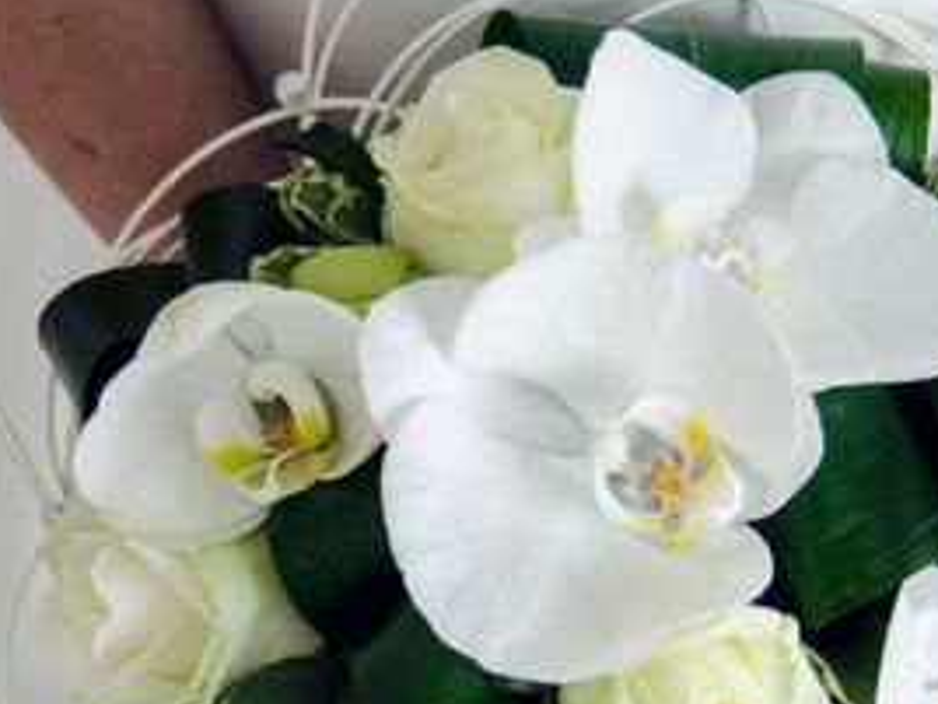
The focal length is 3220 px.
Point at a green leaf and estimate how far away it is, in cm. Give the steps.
Pixel: (743, 68)
Opposite edges: (488, 19), (929, 103)
Size in the image = sqrt((929 - 488)**2 + (103 - 19)**2) = 449 px
Actual size ~ 9.6 cm
Distance from the camera = focal length * actual size / size in the image = 3220 * 9.6 / 449 = 68.8 cm
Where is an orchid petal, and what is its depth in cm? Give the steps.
Pixel: (540, 555)
Opposite edges: (386, 495), (743, 604)
Size in the image = sqrt((743 - 386)**2 + (604 - 495)**2) = 373 px
Actual size ~ 6.8 cm
Distance from the camera = focal length * actual size / size in the image = 3220 * 6.8 / 373 = 58.7 cm
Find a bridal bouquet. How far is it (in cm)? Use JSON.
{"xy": [652, 593], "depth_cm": 59.1}
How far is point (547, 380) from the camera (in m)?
0.602
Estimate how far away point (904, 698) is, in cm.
60.6
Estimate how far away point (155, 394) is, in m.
0.643
